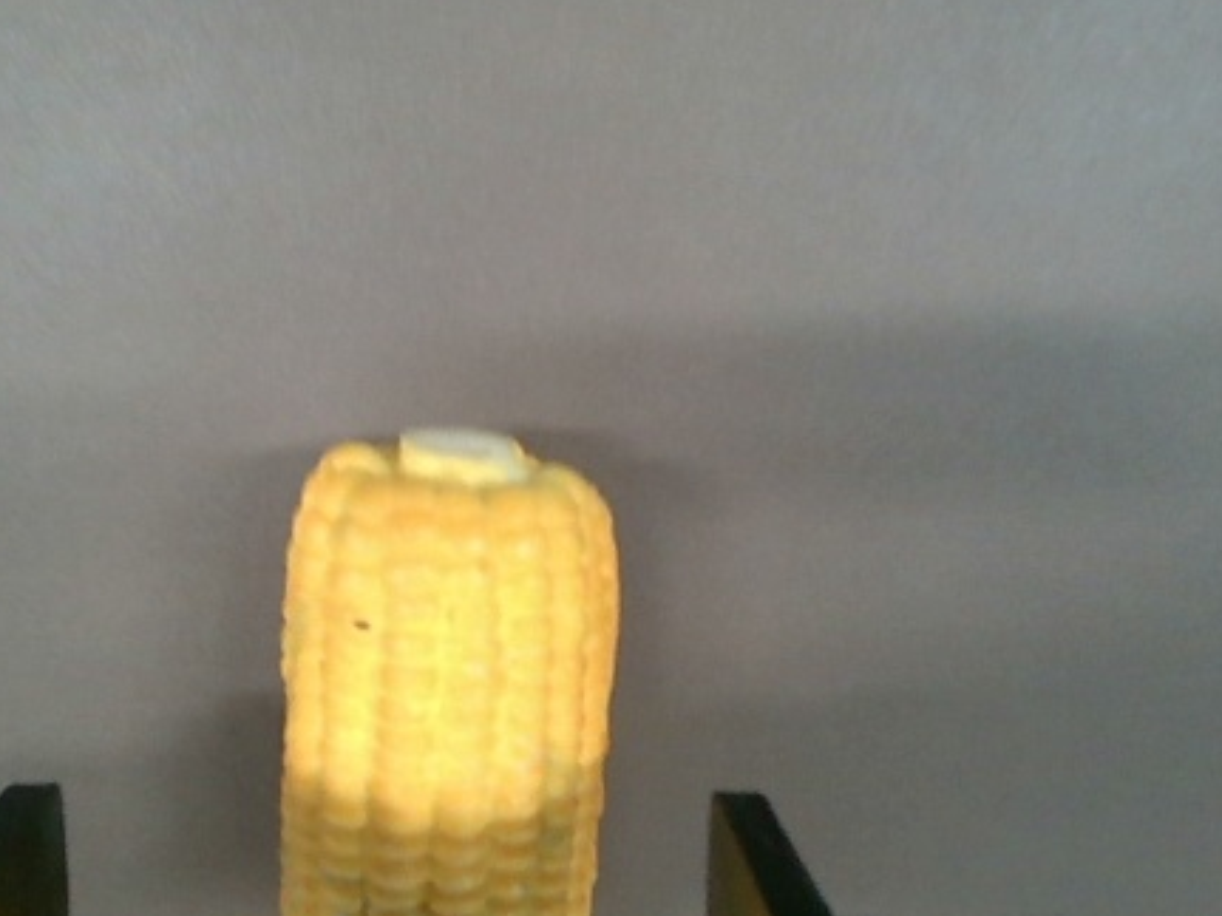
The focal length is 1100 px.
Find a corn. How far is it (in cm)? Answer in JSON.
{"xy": [452, 571], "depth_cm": 14.9}
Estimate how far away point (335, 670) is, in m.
0.151
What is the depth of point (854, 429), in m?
0.187
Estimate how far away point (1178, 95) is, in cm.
17.8
